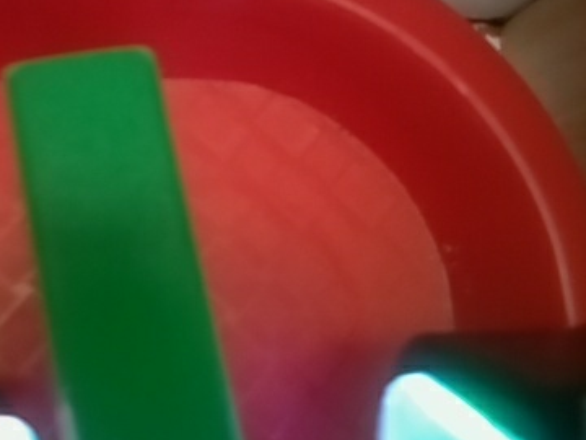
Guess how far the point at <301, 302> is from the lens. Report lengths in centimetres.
The depth is 8.1 cm.

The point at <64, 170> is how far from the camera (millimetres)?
That's 44 mm.

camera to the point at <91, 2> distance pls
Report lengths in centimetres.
Approximately 6.6 cm.

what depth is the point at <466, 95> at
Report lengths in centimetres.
8.0 cm or so.

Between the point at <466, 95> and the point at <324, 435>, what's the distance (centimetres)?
About 5.3 cm, straight-line.

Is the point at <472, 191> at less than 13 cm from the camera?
Yes

